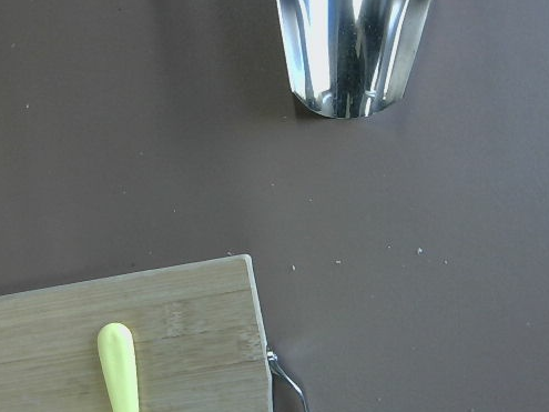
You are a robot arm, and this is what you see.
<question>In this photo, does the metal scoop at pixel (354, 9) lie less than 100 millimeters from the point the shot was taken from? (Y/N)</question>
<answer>N</answer>
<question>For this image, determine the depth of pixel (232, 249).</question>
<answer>about 338 millimeters</answer>
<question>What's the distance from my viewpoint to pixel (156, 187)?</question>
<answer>about 339 millimeters</answer>
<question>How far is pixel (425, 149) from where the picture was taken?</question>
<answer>about 326 millimeters</answer>
